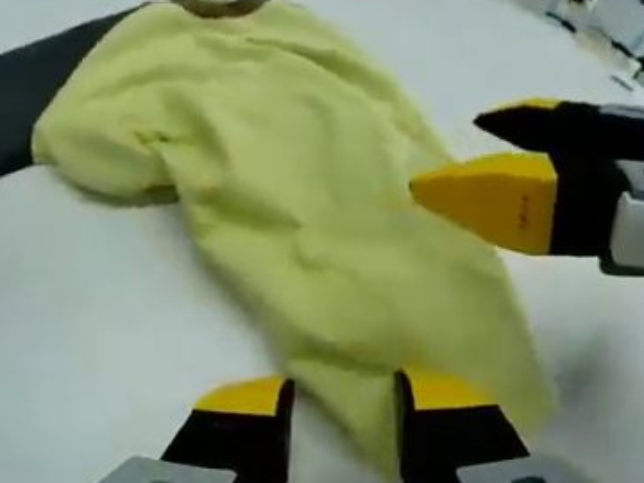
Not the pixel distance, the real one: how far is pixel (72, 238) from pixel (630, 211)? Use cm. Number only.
20.2
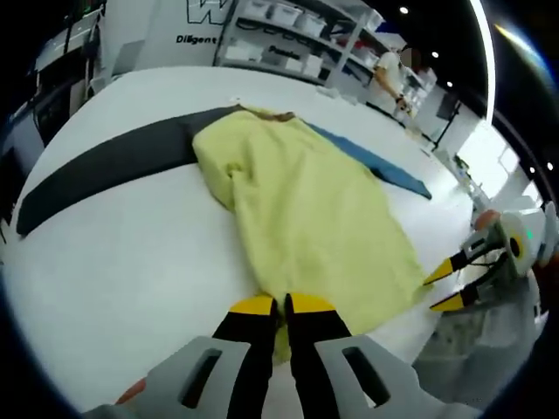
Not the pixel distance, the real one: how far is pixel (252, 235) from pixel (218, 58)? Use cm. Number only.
233.4
